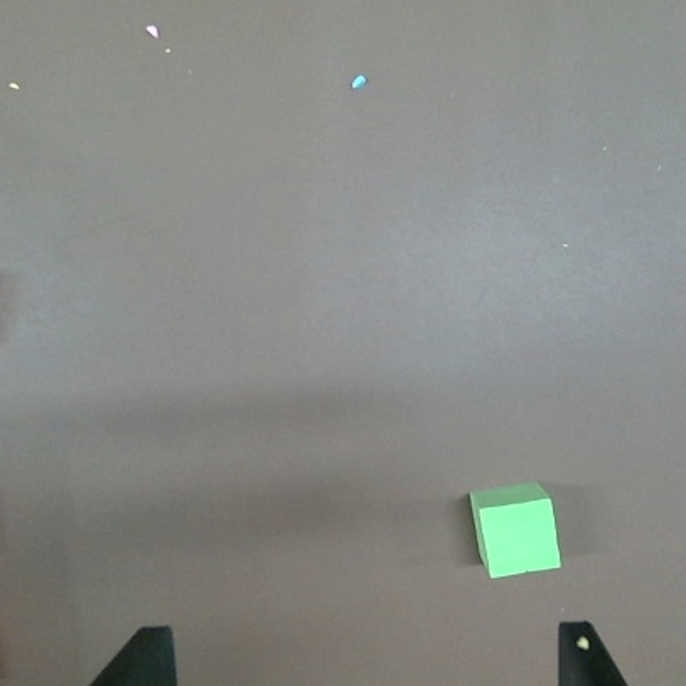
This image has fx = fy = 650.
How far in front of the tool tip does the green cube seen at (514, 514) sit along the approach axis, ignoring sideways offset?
0.357 m forward.
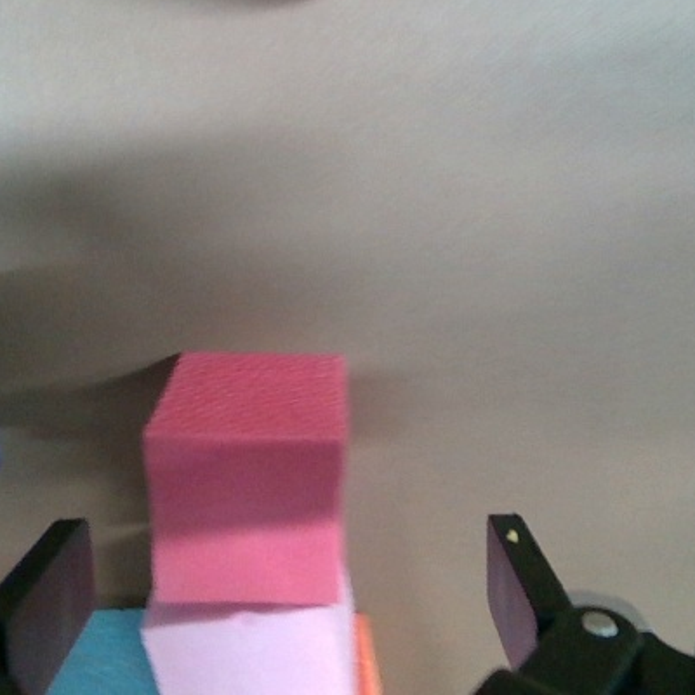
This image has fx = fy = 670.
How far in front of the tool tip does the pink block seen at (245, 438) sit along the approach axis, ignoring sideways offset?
0.026 m forward.
